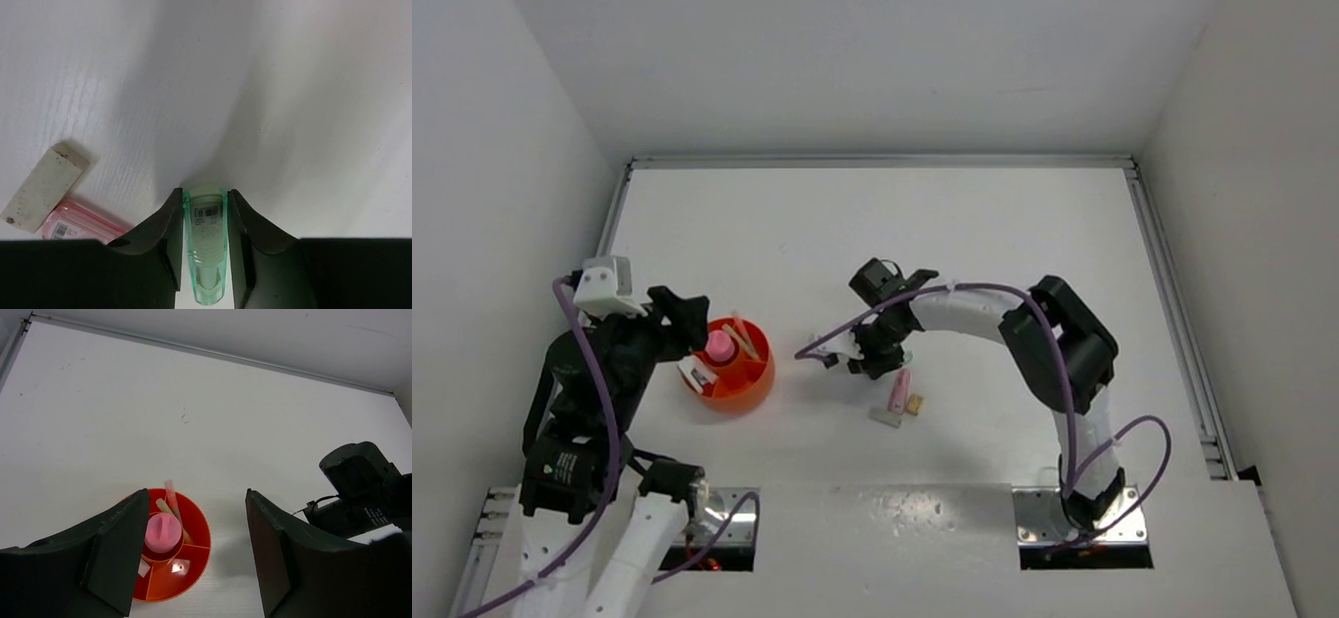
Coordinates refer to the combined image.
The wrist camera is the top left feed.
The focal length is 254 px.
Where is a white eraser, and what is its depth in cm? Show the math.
Position in the image: (42, 187)
Opposite edges: (12, 225), (76, 150)
Apparent size = √((76 - 12)² + (225 - 150)²) = 99 px
True size ≈ 5.6 cm
Distance = focal length × true size / apparent size = 254 × 5.6 / 99 = 14.4 cm
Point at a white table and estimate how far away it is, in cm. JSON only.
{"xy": [290, 96], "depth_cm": 13.8}
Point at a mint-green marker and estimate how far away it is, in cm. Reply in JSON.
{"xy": [205, 247], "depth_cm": 14.4}
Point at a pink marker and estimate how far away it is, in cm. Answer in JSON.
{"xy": [81, 222], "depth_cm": 14.4}
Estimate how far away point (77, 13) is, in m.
0.121
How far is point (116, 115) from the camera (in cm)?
13.7
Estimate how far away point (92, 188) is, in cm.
15.0
